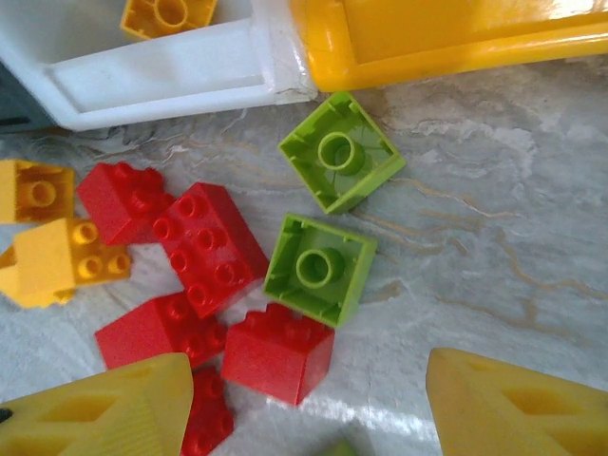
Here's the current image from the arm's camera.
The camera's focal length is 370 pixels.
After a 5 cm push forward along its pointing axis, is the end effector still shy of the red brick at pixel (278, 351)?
no
